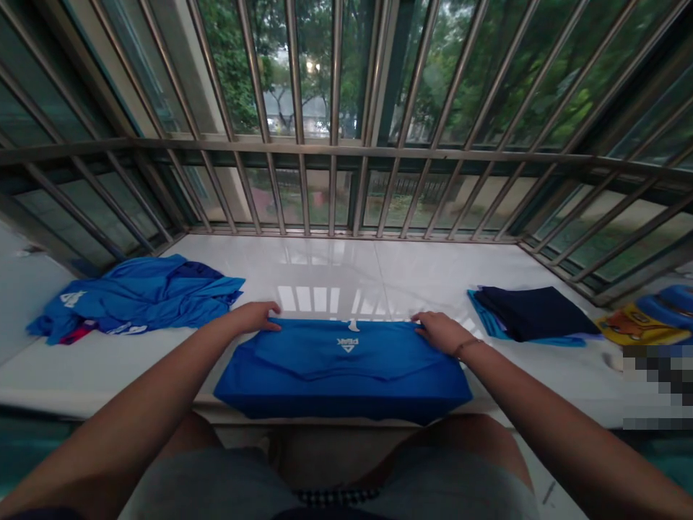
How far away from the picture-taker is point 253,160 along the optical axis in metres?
0.702

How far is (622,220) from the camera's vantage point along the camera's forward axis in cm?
65.9

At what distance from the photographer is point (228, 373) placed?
464 mm

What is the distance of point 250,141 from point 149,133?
0.295 m

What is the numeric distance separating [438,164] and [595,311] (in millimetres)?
784

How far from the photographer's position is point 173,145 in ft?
2.044

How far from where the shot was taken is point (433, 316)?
531 millimetres

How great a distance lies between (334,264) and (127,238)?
2.596 ft

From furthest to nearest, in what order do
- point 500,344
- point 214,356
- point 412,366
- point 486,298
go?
point 486,298 → point 500,344 → point 412,366 → point 214,356

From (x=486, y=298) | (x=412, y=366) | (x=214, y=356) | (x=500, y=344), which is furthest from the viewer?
(x=486, y=298)

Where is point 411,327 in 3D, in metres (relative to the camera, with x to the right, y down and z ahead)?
(0.163, 0.222, 0.576)

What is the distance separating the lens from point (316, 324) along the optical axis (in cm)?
56.7

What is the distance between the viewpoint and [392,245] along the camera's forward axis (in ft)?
3.269

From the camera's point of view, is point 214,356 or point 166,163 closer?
point 214,356

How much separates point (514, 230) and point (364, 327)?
2.937 feet

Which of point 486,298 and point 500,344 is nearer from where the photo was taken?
point 500,344

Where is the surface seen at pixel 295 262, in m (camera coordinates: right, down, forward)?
(-0.249, 0.011, 1.084)

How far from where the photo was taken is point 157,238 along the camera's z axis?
82.4 centimetres

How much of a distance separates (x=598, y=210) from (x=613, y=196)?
0.185 ft

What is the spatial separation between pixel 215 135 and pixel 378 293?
3.580 feet

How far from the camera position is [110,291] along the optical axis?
1.651ft

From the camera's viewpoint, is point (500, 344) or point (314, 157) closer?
point (500, 344)

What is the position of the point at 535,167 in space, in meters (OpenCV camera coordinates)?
(0.617, -0.398, 0.725)
